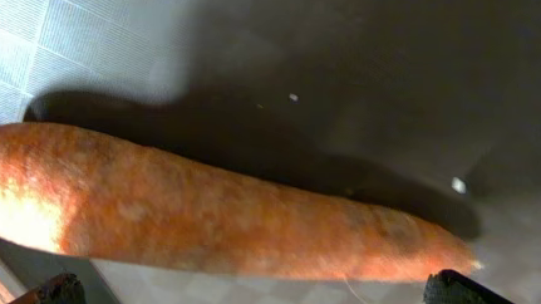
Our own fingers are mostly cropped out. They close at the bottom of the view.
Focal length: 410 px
### Estimate the left/right move needed to align the gripper with the carrot at (78, 194).
0.034m to the left

